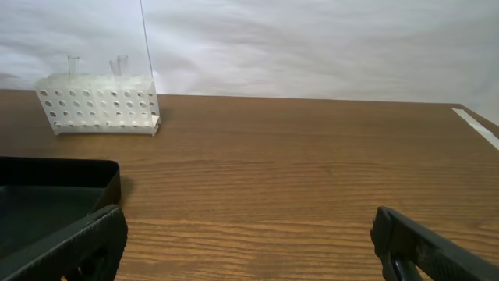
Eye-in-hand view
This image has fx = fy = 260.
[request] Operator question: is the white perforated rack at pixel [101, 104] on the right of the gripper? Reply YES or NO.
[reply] NO
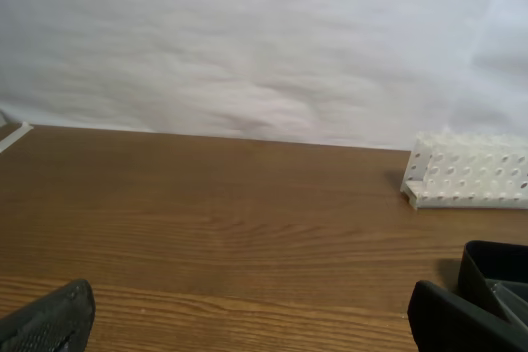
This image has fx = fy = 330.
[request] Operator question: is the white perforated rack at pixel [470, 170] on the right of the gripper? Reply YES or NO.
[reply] YES
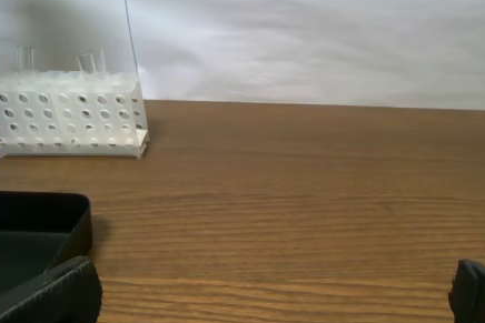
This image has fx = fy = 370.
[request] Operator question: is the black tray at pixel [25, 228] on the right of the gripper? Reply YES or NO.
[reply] NO
